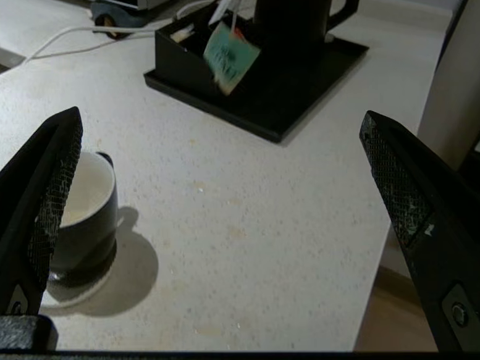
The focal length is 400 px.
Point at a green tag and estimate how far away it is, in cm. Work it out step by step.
Location: (231, 53)
Opposite edges: (206, 46), (245, 73)
Span in the image = sqrt((245 - 206)^2 + (73 - 46)^2) = 47 px
True span ≈ 6.5 cm
Distance from the camera = focal length * true span / span in the image = 400 * 6.5 / 47 = 55.3 cm
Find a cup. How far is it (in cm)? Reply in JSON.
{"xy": [83, 257], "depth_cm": 31.0}
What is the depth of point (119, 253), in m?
0.375
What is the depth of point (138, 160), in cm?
47.7
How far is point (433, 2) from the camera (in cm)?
84.7
